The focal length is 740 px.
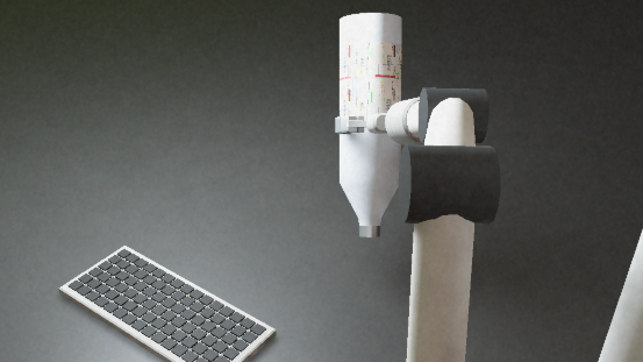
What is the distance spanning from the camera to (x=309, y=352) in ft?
3.272

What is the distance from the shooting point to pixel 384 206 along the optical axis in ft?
3.493

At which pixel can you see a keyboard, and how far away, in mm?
(170, 317), 1015 mm

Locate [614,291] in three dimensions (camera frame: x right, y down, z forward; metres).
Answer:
(0.436, 0.165, 1.135)

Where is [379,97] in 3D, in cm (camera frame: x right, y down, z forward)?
(8.0, -11.5, 103.7)

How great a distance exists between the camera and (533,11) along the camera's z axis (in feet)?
6.991

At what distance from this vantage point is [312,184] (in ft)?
4.404

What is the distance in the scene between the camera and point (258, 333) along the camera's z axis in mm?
998

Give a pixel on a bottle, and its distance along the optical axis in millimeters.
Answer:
(366,97), 1036 millimeters

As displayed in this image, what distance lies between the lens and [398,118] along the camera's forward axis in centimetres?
91.7

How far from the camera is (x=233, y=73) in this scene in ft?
5.636

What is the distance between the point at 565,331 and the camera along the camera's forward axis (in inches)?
41.65
